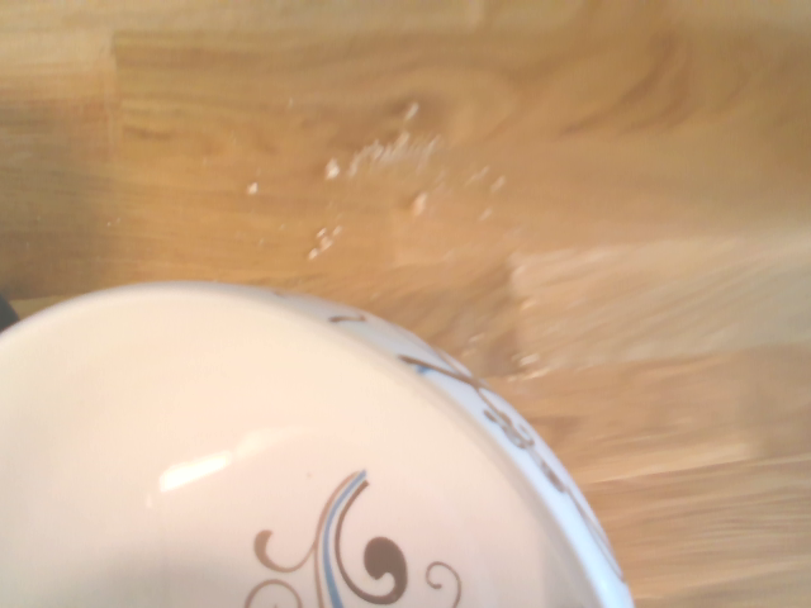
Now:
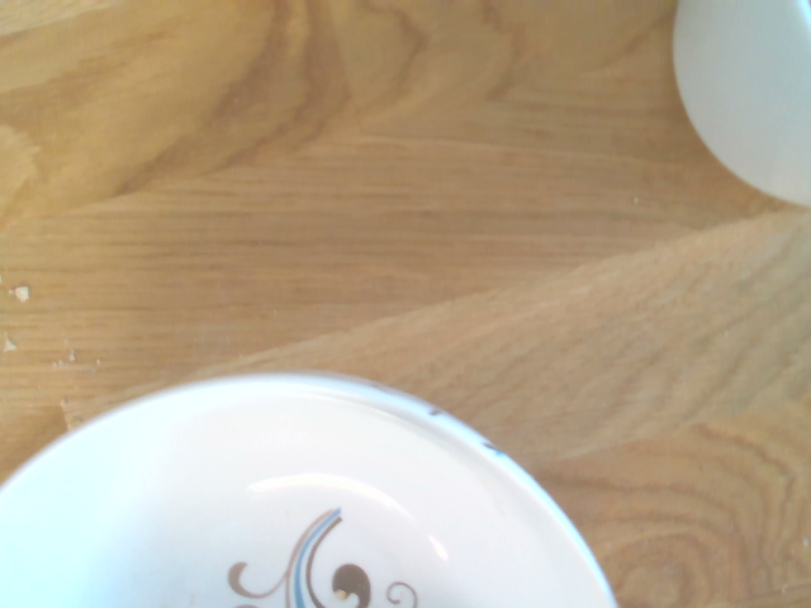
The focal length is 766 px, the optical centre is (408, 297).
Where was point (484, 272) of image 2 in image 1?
[767, 220]
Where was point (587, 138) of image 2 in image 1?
out of view
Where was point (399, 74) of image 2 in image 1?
[736, 91]
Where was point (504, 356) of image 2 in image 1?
[771, 273]
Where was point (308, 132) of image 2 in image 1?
[680, 114]
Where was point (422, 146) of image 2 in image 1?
[743, 137]
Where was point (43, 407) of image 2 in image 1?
[502, 253]
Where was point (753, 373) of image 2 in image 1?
out of view
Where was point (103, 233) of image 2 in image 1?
[553, 152]
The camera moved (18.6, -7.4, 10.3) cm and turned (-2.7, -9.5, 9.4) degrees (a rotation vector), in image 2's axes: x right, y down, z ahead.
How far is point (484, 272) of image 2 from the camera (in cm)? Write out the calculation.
Same point in image 1: (767, 220)
Lens distortion: small
With the camera's turn undone = (767, 220) rotated by (2.7, 9.5, -9.4) degrees = (917, 99)
Shift in x = 917 - 484 = 433 px
Pixels from centre = 917 - 408 = 509 px
Depth = (focal length × move right - pixels from centre × move ahead) / shift = (766 × 18.6 - 509 × 10.3) / 433 = (14247.6 - 5242.7) / 433 = 9004.9 / 433 = 20.8 cm
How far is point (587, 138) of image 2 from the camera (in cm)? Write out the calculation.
Same point in image 1: out of view, so can't triangulate
Depth by eye ≈ 21.3 cm
